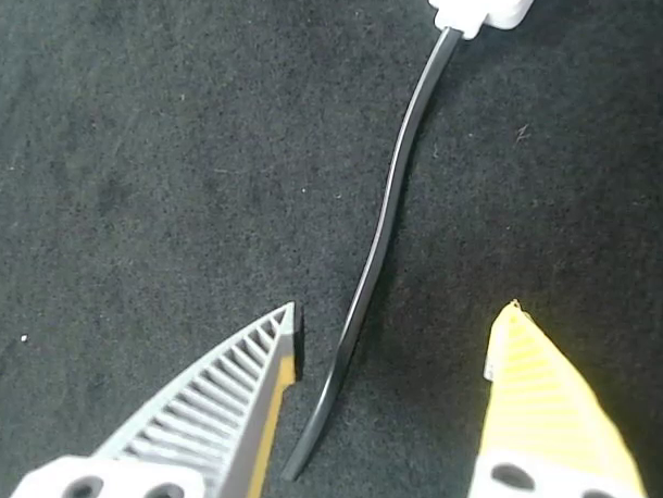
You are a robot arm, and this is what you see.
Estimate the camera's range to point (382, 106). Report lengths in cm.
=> 14.9 cm.
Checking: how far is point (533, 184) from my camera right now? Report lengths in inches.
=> It's 5.3 in away.
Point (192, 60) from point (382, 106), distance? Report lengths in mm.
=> Approximately 70 mm.
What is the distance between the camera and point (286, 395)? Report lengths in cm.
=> Depth: 15.0 cm.
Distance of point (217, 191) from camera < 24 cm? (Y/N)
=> Y
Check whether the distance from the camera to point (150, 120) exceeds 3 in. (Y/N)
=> Y
